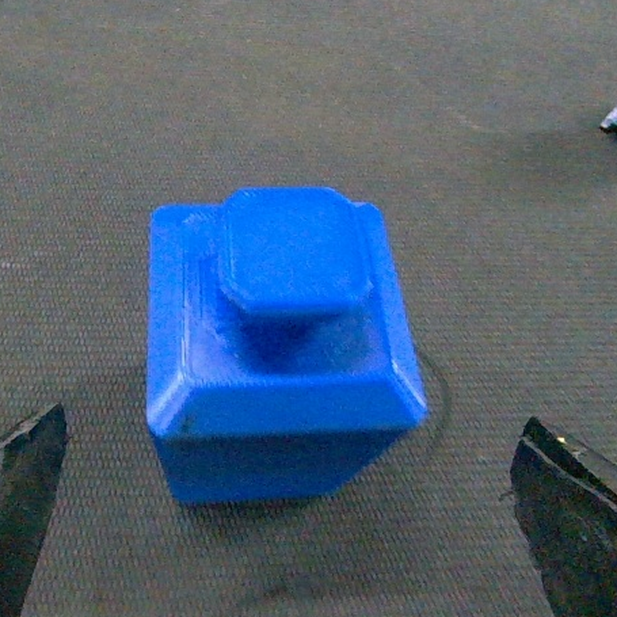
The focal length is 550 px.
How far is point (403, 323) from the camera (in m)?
0.095
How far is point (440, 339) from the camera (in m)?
0.179
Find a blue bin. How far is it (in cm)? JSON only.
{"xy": [284, 381], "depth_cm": 8.9}
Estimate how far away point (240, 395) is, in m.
0.088
